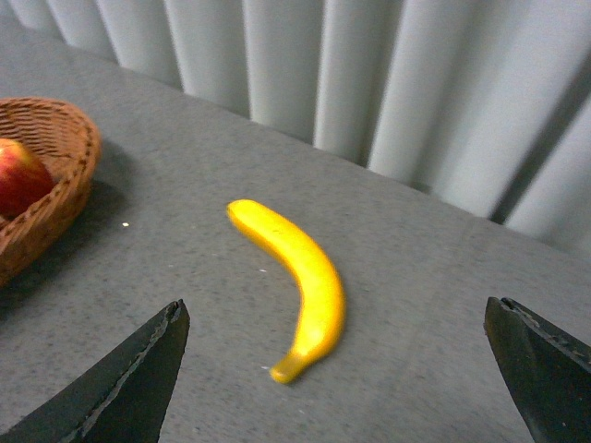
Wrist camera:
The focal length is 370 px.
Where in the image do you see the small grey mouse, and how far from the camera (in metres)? This image doesn't seem to have a small grey mouse in it.
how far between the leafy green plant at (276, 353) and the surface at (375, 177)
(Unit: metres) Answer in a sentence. I can't spot any leafy green plant.
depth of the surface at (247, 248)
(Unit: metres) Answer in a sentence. The image puts the surface at (247, 248) at a depth of 0.374 m.
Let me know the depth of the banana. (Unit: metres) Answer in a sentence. Looking through the camera, the banana is about 0.316 m away.
